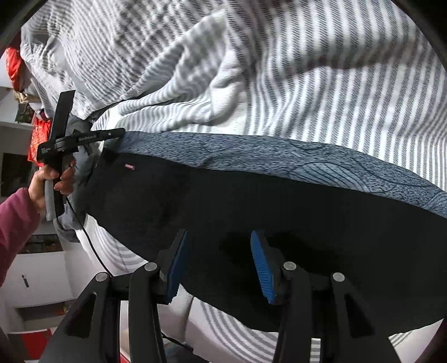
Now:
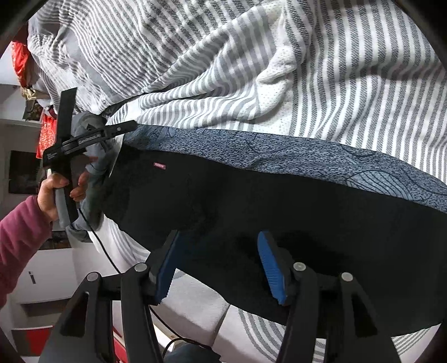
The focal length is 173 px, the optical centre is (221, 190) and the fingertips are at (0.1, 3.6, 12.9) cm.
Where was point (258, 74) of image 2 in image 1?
[212, 80]
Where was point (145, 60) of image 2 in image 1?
[119, 71]
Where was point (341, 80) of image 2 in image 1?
[288, 76]
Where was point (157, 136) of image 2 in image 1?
[129, 140]
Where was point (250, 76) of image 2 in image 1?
[209, 82]
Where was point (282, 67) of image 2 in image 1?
[229, 71]
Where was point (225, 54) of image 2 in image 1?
[182, 63]
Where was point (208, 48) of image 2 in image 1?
[169, 59]
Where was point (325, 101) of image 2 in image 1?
[275, 98]
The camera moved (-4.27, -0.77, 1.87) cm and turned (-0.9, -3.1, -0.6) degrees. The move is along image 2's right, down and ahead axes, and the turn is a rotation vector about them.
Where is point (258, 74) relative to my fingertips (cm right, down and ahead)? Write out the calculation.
In image 1: (212, 80)
Lens distortion: too large to triangulate
Depth: about 16.5 cm
Right of the camera: about 4.2 cm
Down from the camera: about -13.5 cm
From the fingertips = (right, down, depth) - fingertips = (4.2, -13.5, 16.5) - (0.1, 3.6, 12.9) = (4.1, -17.1, 3.6) cm
Between the fingers? no
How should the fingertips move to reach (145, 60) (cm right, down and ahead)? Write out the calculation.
In image 1: (119, 71)
Lens distortion: too large to triangulate
Depth: about 18.6 cm
Right of the camera: about -11.5 cm
Down from the camera: about -19.7 cm
From the fingertips = (right, down, depth) - fingertips = (-11.5, -19.7, 18.6) - (0.1, 3.6, 12.9) = (-11.6, -23.3, 5.7) cm
Between the fingers? no
